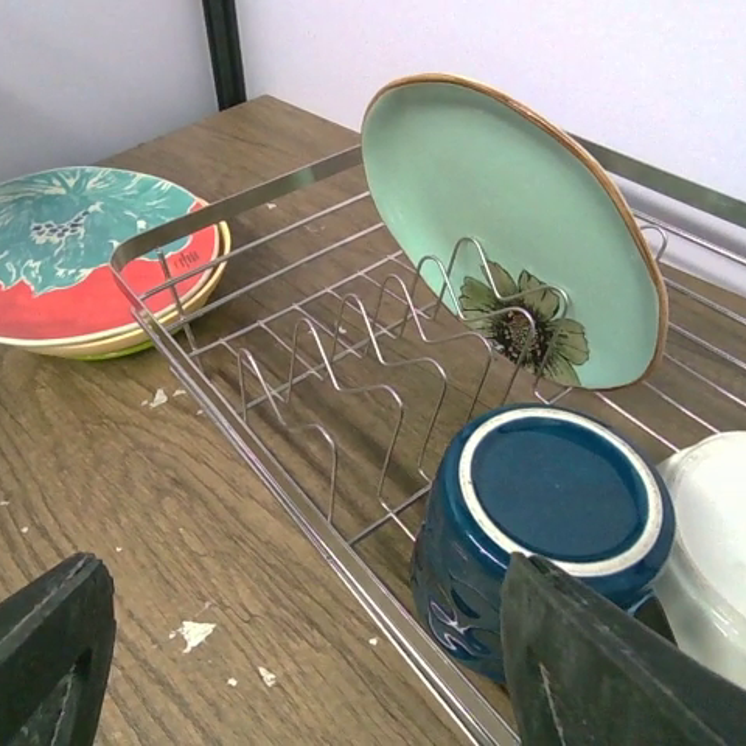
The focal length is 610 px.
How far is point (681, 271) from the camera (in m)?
0.46
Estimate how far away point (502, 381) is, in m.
0.40
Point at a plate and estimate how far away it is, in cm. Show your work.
Location: (462, 163)
Opposite edges: (379, 92), (653, 366)
Size in the image = sqrt((653 - 379)^2 + (366 - 92)^2) = 387 px
Real size ≈ 19.1 cm
Distance from the camera = focal length * real size / size in the image = 610 * 19.1 / 387 = 30.1 cm
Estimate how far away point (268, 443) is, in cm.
38.0
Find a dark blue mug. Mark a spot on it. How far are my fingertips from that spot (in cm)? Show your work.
Where the fingertips would meet: pixel (308, 591), depth ≈ 9.5 cm
Dark blue mug: pixel (535, 481), depth ≈ 21.8 cm
Forward = object depth - fingertip depth = 21.8 - 9.5 = 12.3 cm
Right of the fingertips ≈ 8.4 cm
Down from the fingertips ≈ 0.5 cm
Straight-line distance = sqrt(forward^2 + right^2 + down^2) = sqrt(12.3^2 + 8.4^2 + 0.5^2) = 14.9 cm
